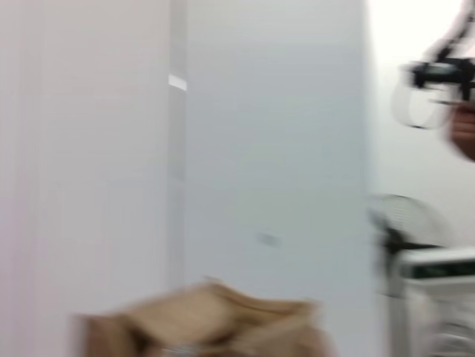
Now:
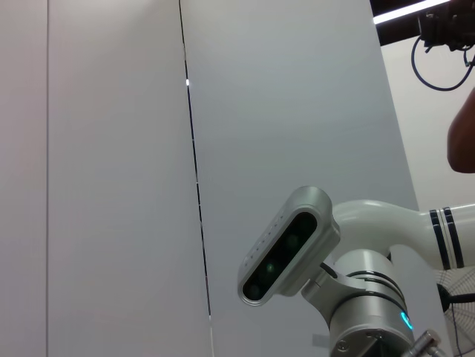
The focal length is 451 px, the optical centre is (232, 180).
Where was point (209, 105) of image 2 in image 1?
[211, 11]
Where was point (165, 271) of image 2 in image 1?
[144, 154]
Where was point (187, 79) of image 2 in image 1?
out of view
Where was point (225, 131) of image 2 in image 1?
[221, 38]
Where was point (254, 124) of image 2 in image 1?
[249, 37]
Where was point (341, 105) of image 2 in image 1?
[333, 33]
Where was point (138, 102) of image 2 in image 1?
out of view
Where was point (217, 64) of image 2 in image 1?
out of view
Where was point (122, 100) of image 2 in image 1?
out of view
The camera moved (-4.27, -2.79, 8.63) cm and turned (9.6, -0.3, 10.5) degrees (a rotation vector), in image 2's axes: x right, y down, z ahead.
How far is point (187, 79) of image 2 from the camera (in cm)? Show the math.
In image 1: out of view, so can't triangulate
Depth ≈ 100.6 cm
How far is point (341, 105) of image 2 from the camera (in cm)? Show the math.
In image 1: (333, 33)
Lens distortion: small
Without the rotation = (333, 33) rotated by (-9.6, 0.3, -10.5) degrees = (311, 97)
Parallax in x = 311 − 341 = -30 px
Pixels from centre = 311 − 232 = 79 px
Depth = (focal length × move right − pixels from centre × move ahead) / parallax = (451 × (-4.27) − 79 × 8.63) / (-30) = (-1925.77 − 681.77) / (-30) = -2607.54 / (-30) = 86.9 cm
